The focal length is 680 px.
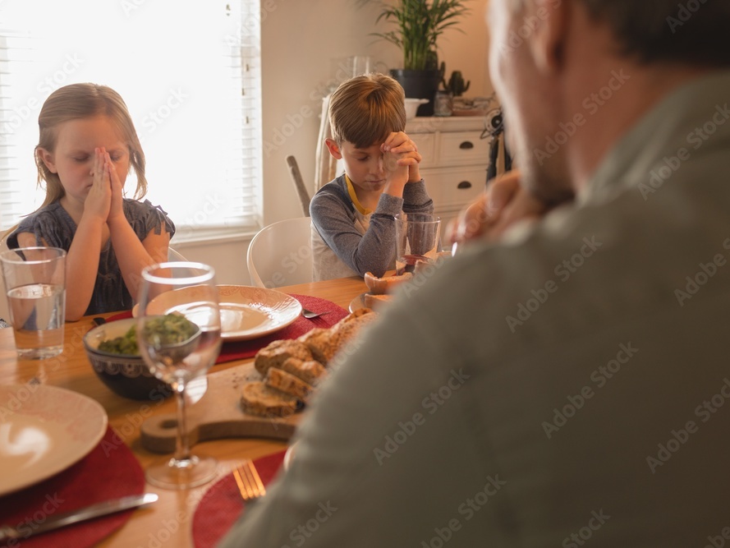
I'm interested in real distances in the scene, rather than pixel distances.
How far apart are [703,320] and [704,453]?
0.36ft

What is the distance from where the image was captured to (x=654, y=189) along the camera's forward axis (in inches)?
17.5

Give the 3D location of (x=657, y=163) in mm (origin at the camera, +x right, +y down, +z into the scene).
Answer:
(194, -73, 454)

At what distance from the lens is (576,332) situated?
1.38ft

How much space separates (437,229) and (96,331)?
0.79 metres

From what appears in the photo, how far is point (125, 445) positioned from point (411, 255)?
84 centimetres

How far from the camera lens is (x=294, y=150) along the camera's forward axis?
374 centimetres

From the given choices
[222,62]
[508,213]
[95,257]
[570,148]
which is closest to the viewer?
[570,148]

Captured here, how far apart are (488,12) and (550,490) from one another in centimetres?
44

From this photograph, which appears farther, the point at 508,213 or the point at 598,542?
the point at 508,213

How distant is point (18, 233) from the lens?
70.6 inches

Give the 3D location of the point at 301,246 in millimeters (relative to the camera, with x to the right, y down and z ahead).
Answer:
(-219, -94, 2359)

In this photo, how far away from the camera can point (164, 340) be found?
2.66 feet

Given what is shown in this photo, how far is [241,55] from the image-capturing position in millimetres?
3484

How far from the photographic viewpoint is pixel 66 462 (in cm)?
80

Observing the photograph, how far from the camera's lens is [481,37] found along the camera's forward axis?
4.31 m

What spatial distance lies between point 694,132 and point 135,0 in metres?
3.19

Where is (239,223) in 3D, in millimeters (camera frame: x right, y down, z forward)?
(-682, -276, 3687)

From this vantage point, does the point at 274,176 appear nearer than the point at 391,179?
No

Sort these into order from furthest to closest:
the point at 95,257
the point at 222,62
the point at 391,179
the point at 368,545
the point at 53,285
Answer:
the point at 222,62 > the point at 391,179 > the point at 95,257 > the point at 53,285 > the point at 368,545

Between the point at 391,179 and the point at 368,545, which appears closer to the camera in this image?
the point at 368,545

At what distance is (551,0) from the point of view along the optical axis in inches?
20.0

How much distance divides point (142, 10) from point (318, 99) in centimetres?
100
